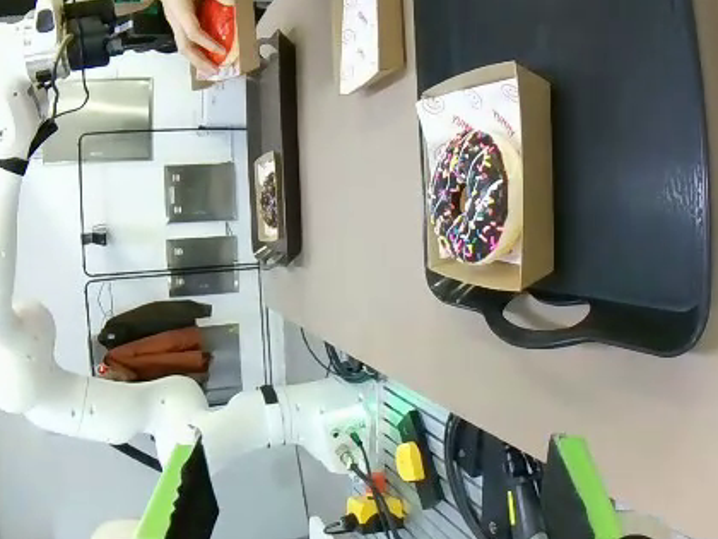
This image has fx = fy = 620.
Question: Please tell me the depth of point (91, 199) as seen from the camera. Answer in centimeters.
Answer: 397.6 centimeters

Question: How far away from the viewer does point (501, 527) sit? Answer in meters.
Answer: 0.720 meters

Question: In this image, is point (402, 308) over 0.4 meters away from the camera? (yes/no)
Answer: yes

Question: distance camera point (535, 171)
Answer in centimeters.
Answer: 37.5 centimeters

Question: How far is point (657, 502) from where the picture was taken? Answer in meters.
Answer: 0.319 meters

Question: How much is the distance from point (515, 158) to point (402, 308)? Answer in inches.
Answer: 11.3 inches

